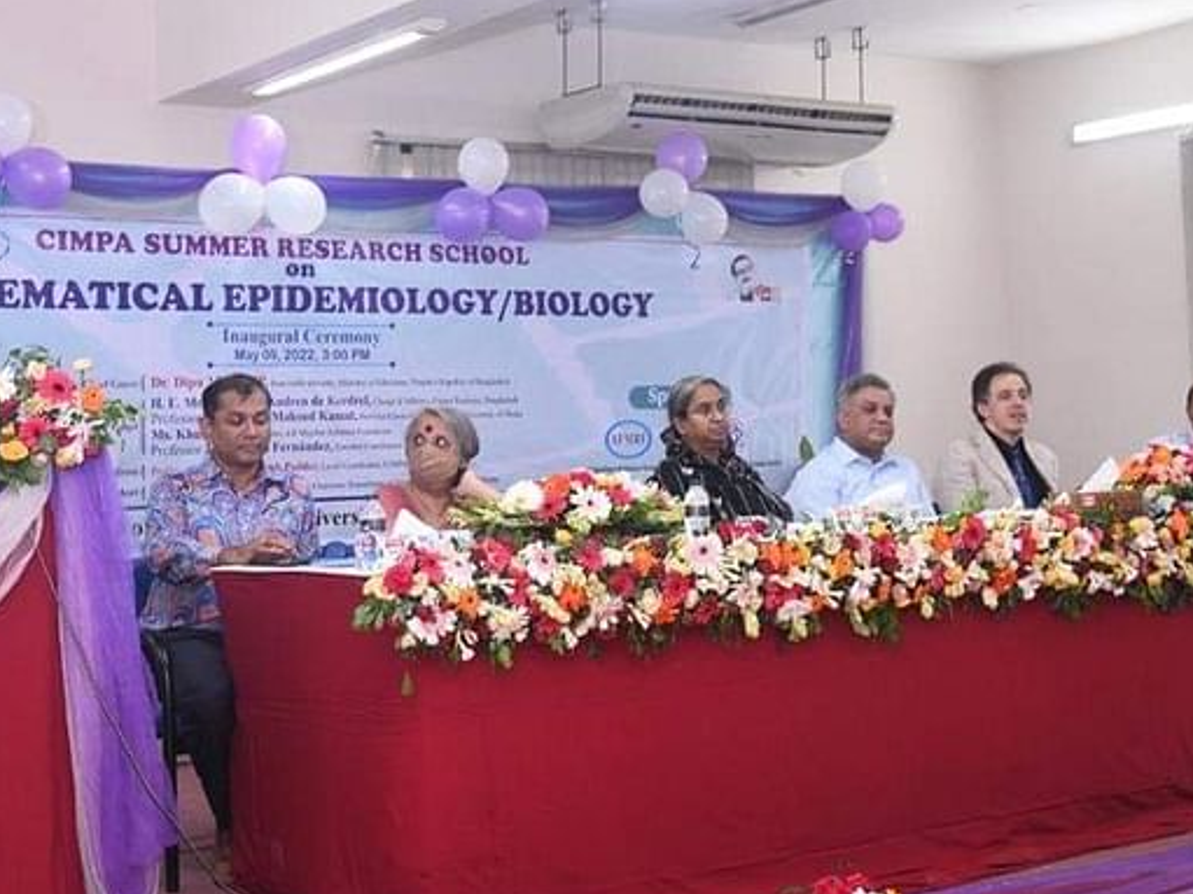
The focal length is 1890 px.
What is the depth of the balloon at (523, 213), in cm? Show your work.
Opposite edges: (490, 213), (549, 213)
Actual span ≈ 24.9 cm
Apparent span = 549 − 490 = 59 px
Distance from the camera = focal length × actual span / apparent span = 1890 × 24.9 / 59 = 797.6 cm
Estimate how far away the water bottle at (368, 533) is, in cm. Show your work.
Opposite edges: (372, 496), (369, 571)
Actual span ≈ 18.2 cm
Apparent span = √((372 − 369)² + (571 − 496)²) = 75 px
Distance from the camera = focal length × actual span / apparent span = 1890 × 18.2 / 75 = 458.6 cm
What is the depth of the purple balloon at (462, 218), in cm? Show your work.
Opposite edges: (461, 185), (461, 243)
Actual span ≈ 24.1 cm
Apparent span = 243 − 185 = 58 px
Distance from the camera = focal length × actual span / apparent span = 1890 × 24.1 / 58 = 785.3 cm
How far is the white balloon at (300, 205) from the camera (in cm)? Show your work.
Opposite edges: (264, 204), (327, 204)
Actual span ≈ 24.8 cm
Apparent span = 327 − 264 = 63 px
Distance from the camera = focal length × actual span / apparent span = 1890 × 24.8 / 63 = 744.0 cm
